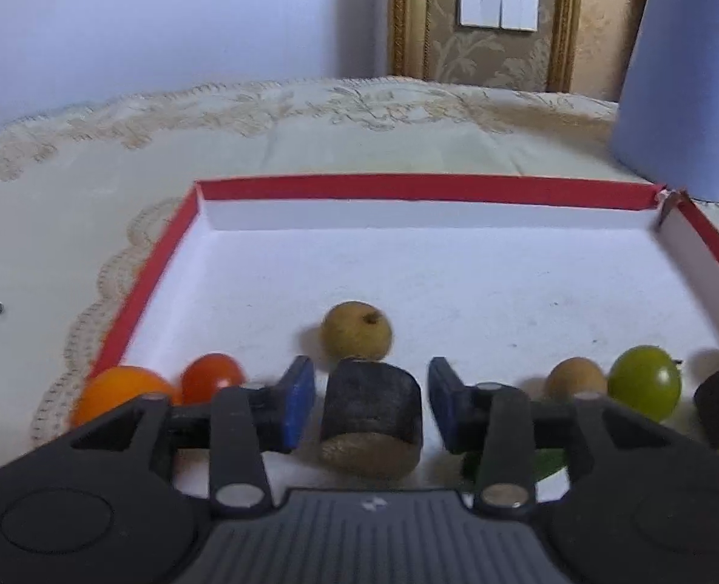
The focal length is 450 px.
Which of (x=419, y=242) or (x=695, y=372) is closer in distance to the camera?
(x=695, y=372)

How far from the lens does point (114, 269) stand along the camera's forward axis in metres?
0.24

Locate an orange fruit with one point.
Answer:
(119, 397)

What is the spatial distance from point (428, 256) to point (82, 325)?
7.54 inches

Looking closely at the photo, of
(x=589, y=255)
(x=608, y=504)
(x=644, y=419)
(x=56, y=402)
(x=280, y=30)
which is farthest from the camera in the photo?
(x=280, y=30)

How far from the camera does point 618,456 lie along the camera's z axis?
2.60 inches

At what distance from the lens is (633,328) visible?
20.3 cm

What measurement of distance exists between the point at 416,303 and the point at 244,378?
9.3 cm

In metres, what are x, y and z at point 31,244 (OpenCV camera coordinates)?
(-0.237, -0.029, 0.264)

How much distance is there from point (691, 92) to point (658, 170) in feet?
0.26

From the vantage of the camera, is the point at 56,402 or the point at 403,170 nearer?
the point at 56,402

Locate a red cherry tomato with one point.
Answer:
(212,377)

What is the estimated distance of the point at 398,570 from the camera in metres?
0.05

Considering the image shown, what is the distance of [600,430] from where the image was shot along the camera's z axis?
7.7cm

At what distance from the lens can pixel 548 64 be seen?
0.78m

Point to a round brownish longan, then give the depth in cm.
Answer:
[356,330], 17.2 cm

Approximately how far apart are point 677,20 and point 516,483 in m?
0.40

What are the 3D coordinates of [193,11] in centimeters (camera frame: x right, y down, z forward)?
(-30.6, -49.7, 66.1)

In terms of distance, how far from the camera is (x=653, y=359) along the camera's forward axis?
0.15 m

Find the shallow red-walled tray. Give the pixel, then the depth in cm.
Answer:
(421, 189), 25.5 cm

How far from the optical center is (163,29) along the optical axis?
0.67 meters

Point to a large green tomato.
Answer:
(645, 384)
